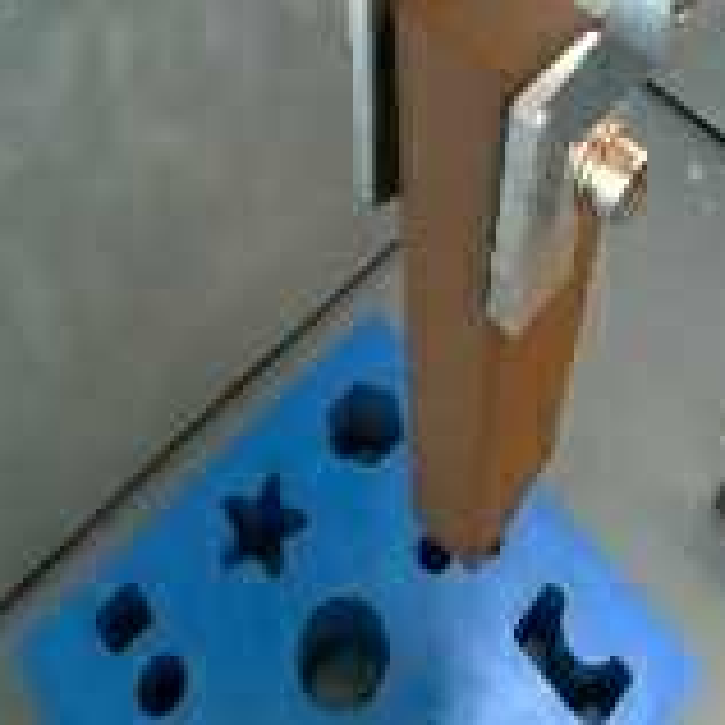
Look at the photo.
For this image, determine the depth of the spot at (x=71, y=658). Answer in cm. I'd estimate 33.8 cm.
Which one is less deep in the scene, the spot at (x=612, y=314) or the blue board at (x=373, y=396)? The nearer one is the blue board at (x=373, y=396).
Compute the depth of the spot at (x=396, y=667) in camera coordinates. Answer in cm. I'd estimate 33.0 cm.
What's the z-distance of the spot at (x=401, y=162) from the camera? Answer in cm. Roughly 15.2 cm from the viewpoint.
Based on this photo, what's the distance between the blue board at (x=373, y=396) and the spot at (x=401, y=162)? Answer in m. 0.264 m or so.
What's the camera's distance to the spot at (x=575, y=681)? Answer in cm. Approximately 34.3 cm.
